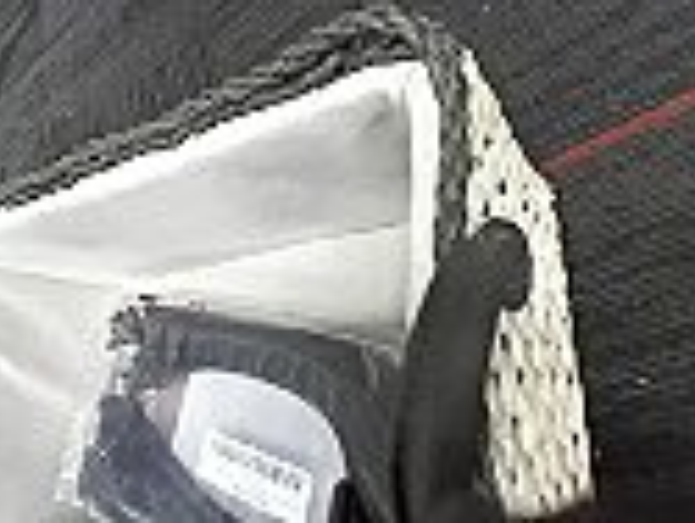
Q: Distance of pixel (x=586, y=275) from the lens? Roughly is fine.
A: 28 cm.
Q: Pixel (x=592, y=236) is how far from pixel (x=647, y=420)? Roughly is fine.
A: 10 cm.
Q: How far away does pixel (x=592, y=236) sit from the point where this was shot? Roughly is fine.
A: 28 cm.
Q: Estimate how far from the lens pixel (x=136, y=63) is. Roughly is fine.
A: 53 cm.
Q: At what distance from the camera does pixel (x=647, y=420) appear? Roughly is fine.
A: 25 cm.
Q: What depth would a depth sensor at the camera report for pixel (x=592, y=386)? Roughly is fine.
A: 26 cm.
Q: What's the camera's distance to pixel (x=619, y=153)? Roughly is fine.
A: 28 cm.
